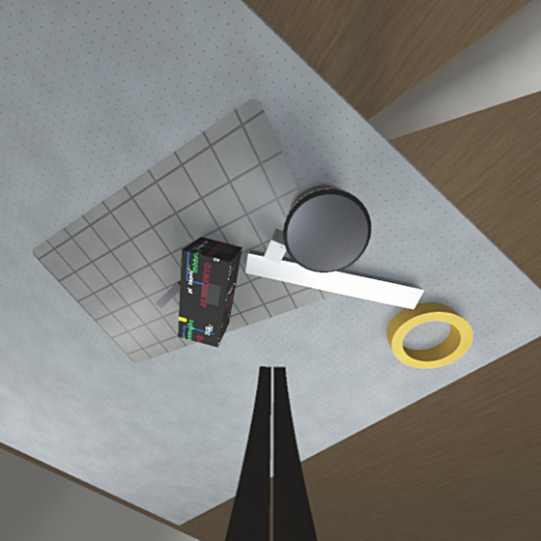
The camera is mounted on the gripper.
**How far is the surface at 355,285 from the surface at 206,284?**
7.9 inches

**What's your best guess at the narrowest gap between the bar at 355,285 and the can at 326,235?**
1.3 inches

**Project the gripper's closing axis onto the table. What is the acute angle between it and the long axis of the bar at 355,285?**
10°

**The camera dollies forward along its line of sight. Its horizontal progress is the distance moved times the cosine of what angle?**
64°

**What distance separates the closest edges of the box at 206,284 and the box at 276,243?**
1.6 inches

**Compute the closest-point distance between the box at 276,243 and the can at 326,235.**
0.3 inches

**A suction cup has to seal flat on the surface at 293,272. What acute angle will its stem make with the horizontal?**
90°

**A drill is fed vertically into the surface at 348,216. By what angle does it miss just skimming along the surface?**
90°

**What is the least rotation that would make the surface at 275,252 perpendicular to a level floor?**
90°

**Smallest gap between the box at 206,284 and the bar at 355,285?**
0.5 inches

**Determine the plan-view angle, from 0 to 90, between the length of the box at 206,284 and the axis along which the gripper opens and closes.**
77°

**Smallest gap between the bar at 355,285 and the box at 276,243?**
0.4 inches

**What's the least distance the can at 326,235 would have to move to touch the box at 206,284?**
3.0 inches

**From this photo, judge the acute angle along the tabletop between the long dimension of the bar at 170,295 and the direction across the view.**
43°

